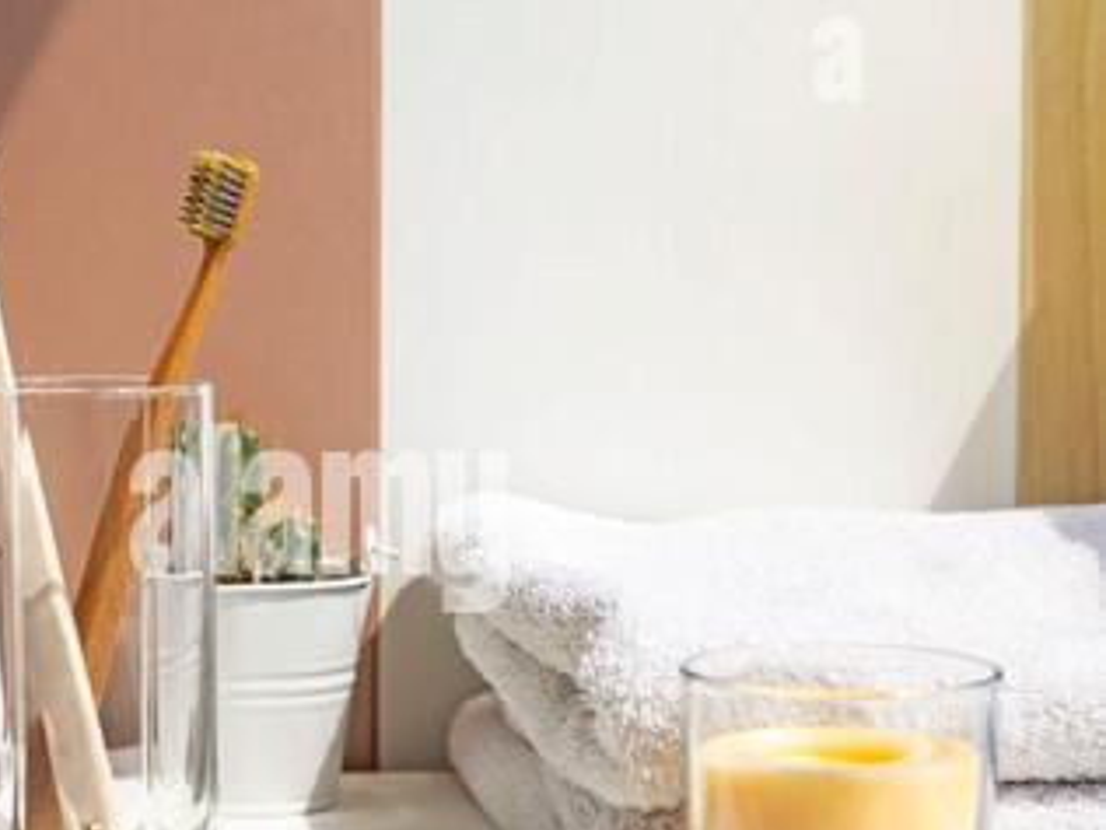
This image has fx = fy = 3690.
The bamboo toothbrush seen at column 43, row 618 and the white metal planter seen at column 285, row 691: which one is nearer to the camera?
The bamboo toothbrush sits closer.

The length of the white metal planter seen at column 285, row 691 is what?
It measures roughly 6.7 cm.

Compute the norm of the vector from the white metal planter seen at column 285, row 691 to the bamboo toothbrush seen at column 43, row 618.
I'd say 15.3 cm.

